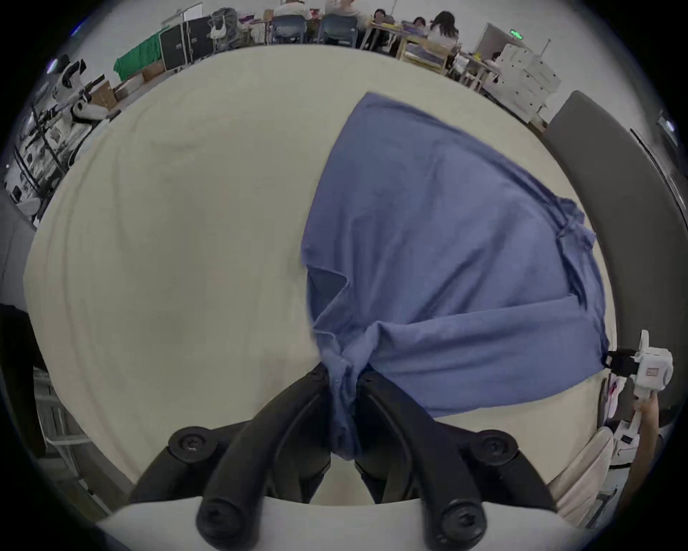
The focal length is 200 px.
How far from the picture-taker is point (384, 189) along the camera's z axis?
177 mm

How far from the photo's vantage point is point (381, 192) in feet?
0.579

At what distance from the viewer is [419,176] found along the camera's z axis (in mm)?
178

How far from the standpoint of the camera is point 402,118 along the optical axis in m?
0.186

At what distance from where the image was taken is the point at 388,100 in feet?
0.608

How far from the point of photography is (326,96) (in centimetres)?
29.5
